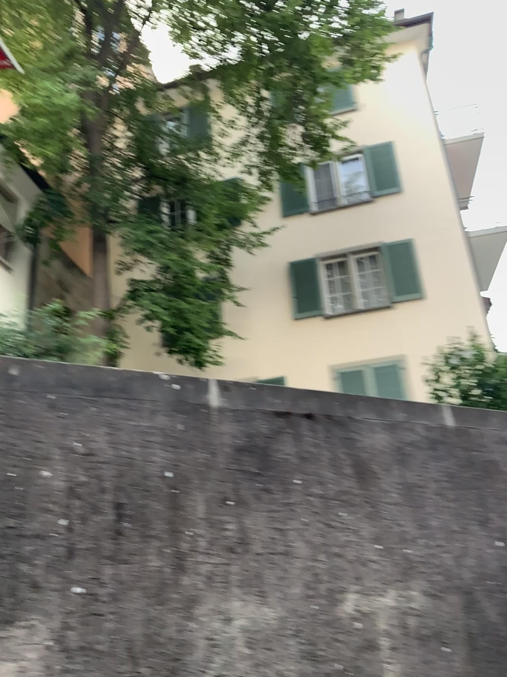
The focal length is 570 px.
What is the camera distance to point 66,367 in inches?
95.7

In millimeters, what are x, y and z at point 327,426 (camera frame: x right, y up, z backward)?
(400, -488, -3109)

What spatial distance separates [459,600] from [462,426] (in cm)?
112

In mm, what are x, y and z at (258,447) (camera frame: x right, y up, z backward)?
(21, -545, -2809)

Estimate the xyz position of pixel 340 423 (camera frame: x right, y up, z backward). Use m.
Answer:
(0.48, -0.48, -3.17)

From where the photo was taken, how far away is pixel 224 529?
98.7 inches

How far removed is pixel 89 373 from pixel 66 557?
0.76 m

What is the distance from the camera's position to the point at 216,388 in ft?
9.23

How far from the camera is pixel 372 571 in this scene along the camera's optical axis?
283 cm

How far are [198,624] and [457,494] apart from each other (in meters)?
1.86

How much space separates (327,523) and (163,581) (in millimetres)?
914

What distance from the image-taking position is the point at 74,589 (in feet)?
6.82

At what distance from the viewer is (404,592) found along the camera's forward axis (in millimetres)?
2877

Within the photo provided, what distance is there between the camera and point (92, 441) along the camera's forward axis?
2.36 meters

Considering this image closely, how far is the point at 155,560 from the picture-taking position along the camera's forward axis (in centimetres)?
228

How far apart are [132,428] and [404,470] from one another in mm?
1646

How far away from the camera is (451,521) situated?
3293mm

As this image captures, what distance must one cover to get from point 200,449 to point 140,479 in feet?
1.10
